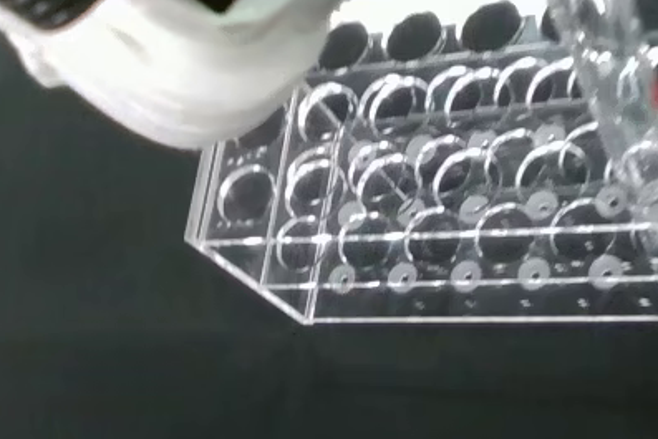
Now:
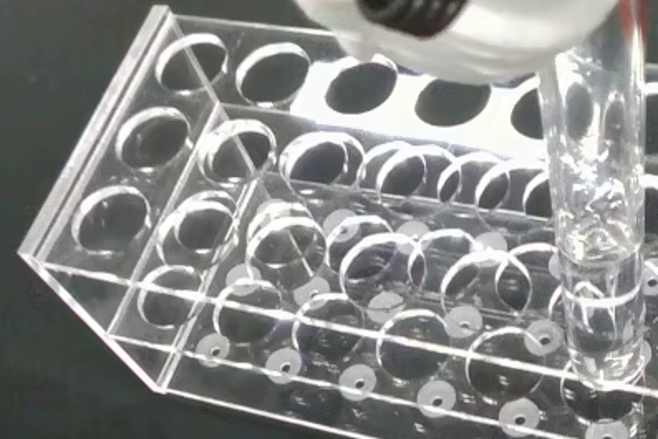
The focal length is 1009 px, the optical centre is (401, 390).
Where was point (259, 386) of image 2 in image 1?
[386, 299]
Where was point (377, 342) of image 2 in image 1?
[474, 239]
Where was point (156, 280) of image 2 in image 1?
[287, 234]
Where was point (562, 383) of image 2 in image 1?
[633, 234]
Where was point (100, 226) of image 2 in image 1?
[236, 202]
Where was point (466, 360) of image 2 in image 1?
[550, 235]
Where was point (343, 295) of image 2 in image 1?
[439, 208]
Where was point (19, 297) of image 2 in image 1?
[175, 274]
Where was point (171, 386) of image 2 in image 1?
[316, 316]
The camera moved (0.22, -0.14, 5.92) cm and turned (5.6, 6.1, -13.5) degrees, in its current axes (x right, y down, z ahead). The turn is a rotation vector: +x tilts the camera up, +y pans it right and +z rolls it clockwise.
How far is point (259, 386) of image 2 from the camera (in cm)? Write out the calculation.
Match in image 1: (386, 299)
Lens distortion: small
Corrected for the turn = (386, 299) rotated by (-5.6, -6.1, 13.5) degrees = (289, 383)
Parallax in x = 289 - 259 = 30 px
Pixels from centre = 289 - 401 = -112 px
Depth = (focal length * move right - pixels from centre * move ahead) / parallax = (1009 * 0.22 - (-112) * 5.92) / 30 = (221.98 - (-663.04)) / 30 = 885.02 / 30 = 29.5 cm
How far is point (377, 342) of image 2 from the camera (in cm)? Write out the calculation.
Match in image 1: (474, 239)
Lens distortion: small
Corrected for the turn = (474, 239) rotated by (-5.6, -6.1, 13.5) degrees = (388, 347)
Parallax in x = 388 - 377 = 11 px
Pixels from centre = 388 - 401 = -13 px
Depth = (focal length * move right - pixels from centre * move ahead) / parallax = (1009 * 0.22 - (-13) * 5.92) / 11 = (221.98 - (-76.96)) / 11 = 298.94 / 11 = 27.2 cm
